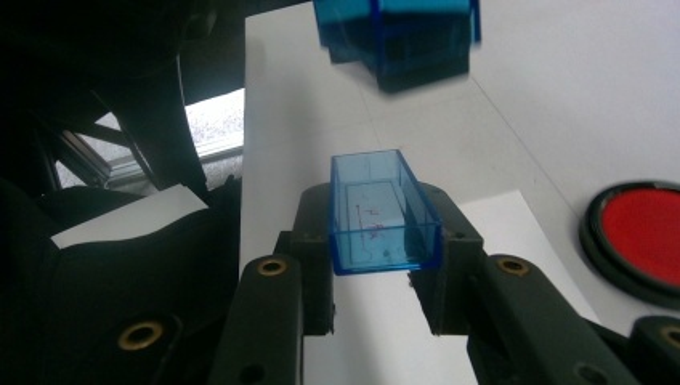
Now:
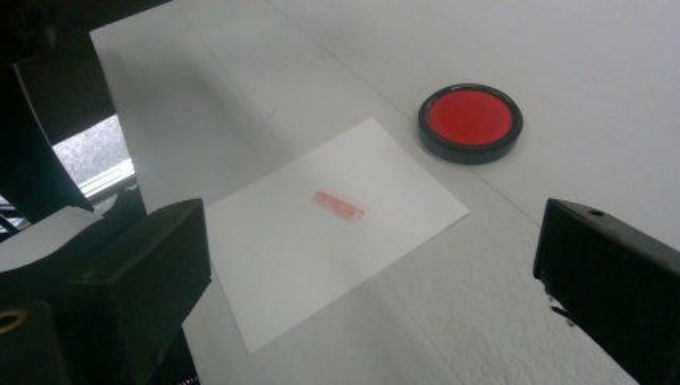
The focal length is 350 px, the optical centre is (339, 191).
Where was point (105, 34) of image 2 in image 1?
[258, 22]
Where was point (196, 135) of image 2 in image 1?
[312, 152]
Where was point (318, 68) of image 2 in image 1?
[464, 107]
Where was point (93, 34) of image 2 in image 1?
[248, 20]
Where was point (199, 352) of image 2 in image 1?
out of view
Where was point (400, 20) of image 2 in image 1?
[585, 67]
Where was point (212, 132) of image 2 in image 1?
[329, 153]
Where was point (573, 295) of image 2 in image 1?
on the gripper
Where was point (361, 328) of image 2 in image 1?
out of view
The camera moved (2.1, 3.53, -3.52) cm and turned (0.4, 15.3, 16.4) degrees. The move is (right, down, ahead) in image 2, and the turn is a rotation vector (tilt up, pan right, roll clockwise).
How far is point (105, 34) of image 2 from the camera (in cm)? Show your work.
Match in image 1: (258, 22)
Lens distortion: small
With the camera's turn undone = (258, 22) rotated by (-0.4, -15.3, -16.4) degrees = (100, 52)
Disparity in y = 52 - 34 = 18 px
Pixels from centre = 52 - 191 = -139 px
Depth = (focal length · move down - pixels from centre · move ahead) / disparity = (350 · 3.53 - (-139) · (-3.52)) / 18 = (1235.5 - 489.28) / 18 = 746.22 / 18 = 41.5 cm
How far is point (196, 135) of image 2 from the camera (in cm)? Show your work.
Match in image 1: (312, 152)
Lens distortion: small
With the camera's turn undone = (312, 152) rotated by (-0.4, -15.3, -16.4) degrees = (204, 176)
Disparity in y = 176 - 135 = 41 px
Pixels from centre = 176 - 191 = -15 px
Depth = (focal length · move down - pixels from centre · move ahead) / disparity = (350 · 3.53 - (-15) · (-3.52)) / 41 = (1235.5 - 52.8) / 41 = 1182.7 / 41 = 28.8 cm
